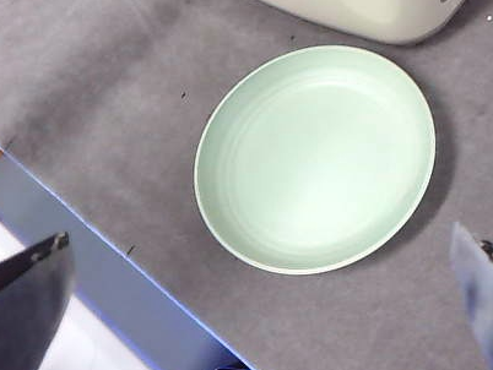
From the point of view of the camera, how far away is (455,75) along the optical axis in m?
0.434

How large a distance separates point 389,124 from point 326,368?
187 mm

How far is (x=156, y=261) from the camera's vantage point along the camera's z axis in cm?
48.3

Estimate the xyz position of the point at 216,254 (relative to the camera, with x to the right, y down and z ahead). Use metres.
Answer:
(-0.025, 0.057, 0.463)

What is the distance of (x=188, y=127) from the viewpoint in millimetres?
527

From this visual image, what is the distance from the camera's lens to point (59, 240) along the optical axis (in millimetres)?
124

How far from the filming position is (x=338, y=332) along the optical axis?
0.398 m

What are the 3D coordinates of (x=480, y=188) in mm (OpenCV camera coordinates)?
(167, 2, 393)

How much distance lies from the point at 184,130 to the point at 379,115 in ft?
0.619

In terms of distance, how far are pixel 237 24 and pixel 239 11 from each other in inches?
0.64

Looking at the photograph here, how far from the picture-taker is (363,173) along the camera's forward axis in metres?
0.427

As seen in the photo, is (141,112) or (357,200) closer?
(357,200)

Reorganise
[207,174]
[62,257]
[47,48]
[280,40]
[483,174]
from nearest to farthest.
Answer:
[62,257]
[483,174]
[207,174]
[280,40]
[47,48]

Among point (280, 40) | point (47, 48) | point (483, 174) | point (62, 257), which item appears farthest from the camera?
point (47, 48)

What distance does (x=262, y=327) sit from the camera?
423 millimetres

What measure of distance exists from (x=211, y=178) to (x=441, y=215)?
0.614 ft

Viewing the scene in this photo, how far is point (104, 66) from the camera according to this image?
607mm

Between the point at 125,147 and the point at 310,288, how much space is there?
24.0 cm

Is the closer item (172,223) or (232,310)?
(232,310)

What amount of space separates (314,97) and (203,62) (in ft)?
0.454

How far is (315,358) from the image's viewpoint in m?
0.398

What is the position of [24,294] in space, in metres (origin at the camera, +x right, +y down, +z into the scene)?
(-0.042, 0.021, 0.108)
